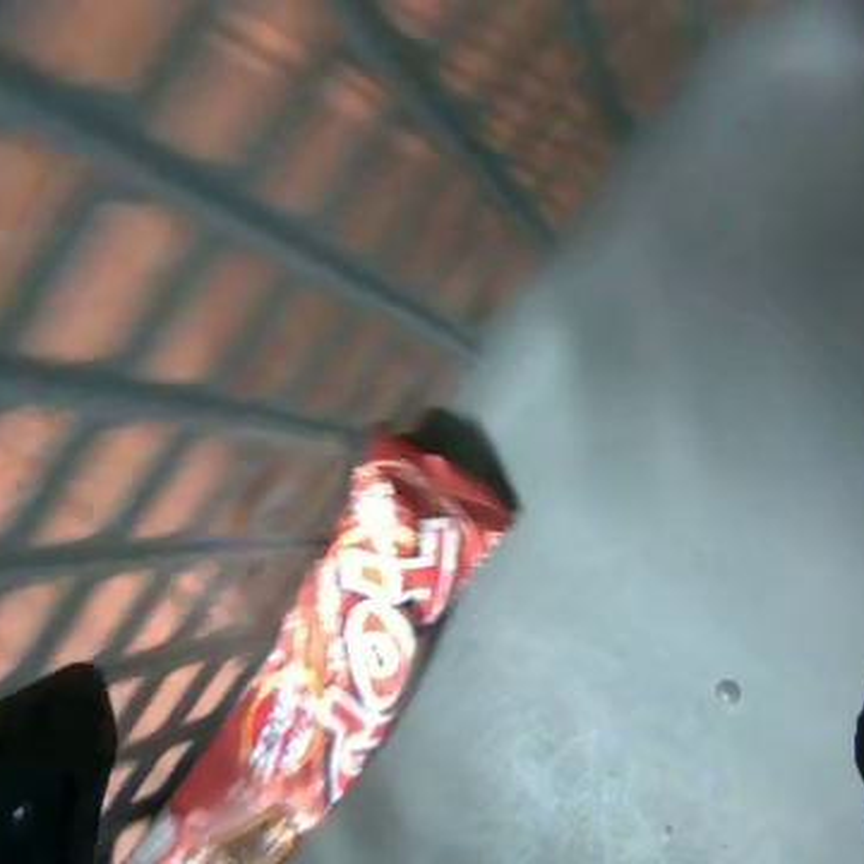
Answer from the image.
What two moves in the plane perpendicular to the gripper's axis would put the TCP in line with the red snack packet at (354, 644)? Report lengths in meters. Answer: left: 0.036 meters / down: 0.077 meters
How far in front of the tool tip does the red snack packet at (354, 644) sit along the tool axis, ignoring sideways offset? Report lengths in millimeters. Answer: about 99 millimeters
